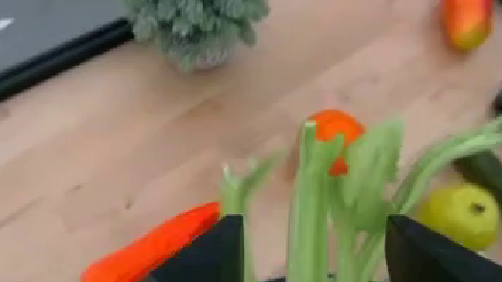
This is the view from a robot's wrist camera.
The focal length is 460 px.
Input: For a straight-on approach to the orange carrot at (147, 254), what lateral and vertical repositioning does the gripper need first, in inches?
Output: 4.7 in left / 6.1 in down
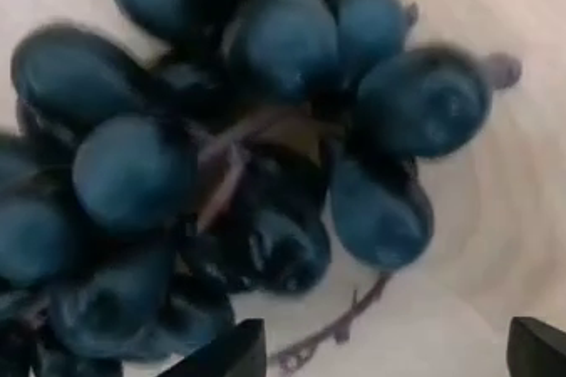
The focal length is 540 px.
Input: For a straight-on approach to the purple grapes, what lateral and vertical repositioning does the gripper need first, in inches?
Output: 1.6 in left / 1.2 in up
